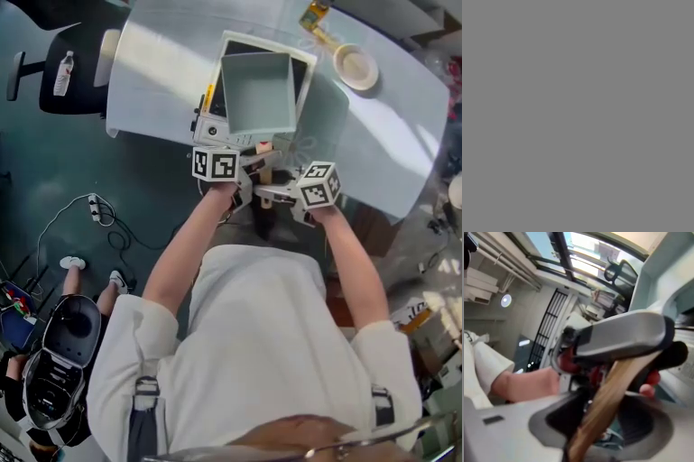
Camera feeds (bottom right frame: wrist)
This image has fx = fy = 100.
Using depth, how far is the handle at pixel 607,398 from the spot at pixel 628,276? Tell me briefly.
Best guess: 98.9 cm.
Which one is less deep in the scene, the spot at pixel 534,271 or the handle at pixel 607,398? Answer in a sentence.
The handle at pixel 607,398 is closer to the camera.
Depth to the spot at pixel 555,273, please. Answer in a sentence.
That's 354.2 cm.
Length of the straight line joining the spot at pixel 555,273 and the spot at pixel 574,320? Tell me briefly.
approx 469.8 cm
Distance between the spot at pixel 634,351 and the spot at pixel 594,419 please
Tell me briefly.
Approximately 7.1 cm.
